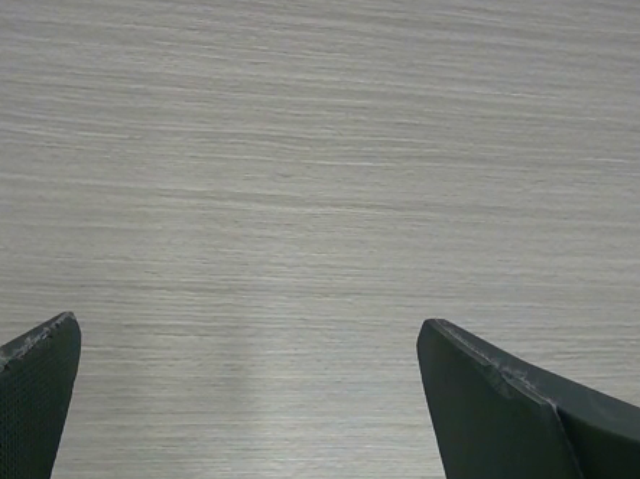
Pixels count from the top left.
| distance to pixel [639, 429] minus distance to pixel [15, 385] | -23 millimeters. |
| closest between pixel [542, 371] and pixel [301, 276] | Pixel [542, 371]. |
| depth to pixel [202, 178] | 394 millimeters. |
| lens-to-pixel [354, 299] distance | 397 millimeters. |
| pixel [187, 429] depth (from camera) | 351 millimeters. |
